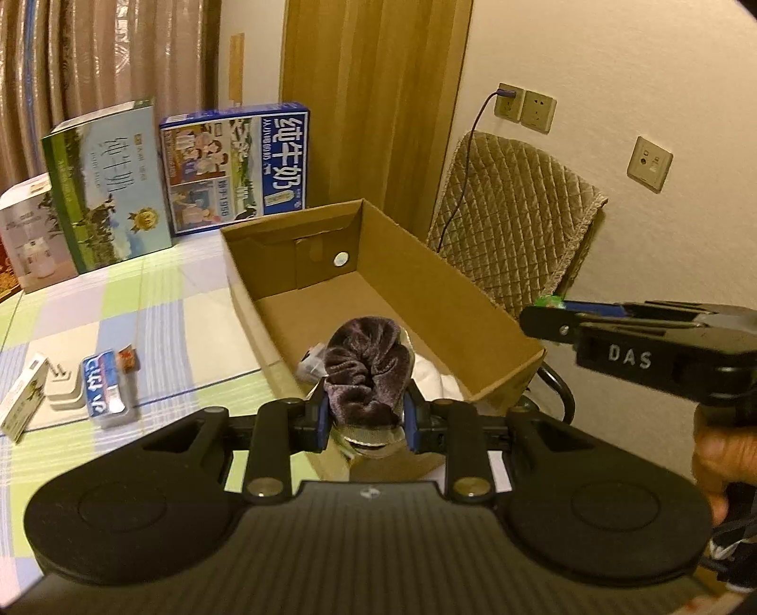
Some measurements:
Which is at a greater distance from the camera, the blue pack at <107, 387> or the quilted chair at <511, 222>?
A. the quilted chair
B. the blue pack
A. the quilted chair
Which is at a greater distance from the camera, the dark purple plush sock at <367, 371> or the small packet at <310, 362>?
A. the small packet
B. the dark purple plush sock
A. the small packet
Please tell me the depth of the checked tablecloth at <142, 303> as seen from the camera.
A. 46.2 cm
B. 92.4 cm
A. 46.2 cm
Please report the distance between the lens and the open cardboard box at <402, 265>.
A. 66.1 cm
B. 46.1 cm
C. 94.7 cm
B. 46.1 cm
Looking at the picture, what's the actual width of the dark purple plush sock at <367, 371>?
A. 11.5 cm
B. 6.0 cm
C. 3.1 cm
C. 3.1 cm
